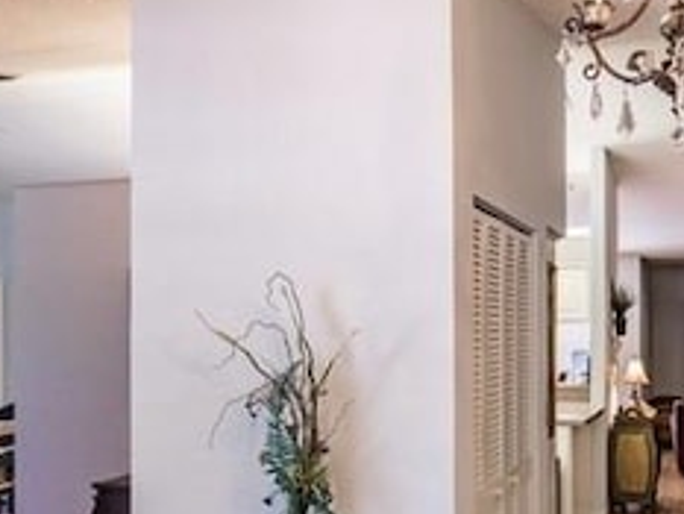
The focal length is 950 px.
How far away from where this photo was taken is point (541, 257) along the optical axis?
14.6 feet

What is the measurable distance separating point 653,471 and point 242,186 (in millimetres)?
5808

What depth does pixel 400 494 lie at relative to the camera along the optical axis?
9.54 feet

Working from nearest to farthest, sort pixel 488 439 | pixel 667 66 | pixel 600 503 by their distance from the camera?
1. pixel 667 66
2. pixel 488 439
3. pixel 600 503

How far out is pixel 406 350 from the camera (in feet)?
9.62

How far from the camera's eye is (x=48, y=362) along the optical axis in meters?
5.92

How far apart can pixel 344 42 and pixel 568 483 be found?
170 inches

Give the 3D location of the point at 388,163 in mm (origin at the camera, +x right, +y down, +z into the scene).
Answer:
(157, -286, 2970)

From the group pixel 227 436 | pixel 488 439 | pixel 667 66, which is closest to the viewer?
pixel 667 66

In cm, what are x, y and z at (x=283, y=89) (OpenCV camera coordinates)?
(-16, -51, 301)

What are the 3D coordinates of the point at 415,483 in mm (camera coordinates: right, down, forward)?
(235, 709, 2907)

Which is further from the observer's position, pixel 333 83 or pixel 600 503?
pixel 600 503

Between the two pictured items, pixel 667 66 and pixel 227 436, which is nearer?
pixel 667 66

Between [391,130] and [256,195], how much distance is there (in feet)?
1.51

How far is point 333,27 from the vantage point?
303cm

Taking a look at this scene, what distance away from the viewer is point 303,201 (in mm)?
2973

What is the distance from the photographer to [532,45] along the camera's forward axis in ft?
13.3

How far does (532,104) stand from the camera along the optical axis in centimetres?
413

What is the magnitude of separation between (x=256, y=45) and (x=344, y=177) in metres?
0.48

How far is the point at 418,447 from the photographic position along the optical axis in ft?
9.57

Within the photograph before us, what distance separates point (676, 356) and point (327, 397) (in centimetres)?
1285

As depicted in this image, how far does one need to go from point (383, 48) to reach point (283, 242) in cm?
68

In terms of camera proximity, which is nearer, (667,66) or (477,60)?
(667,66)
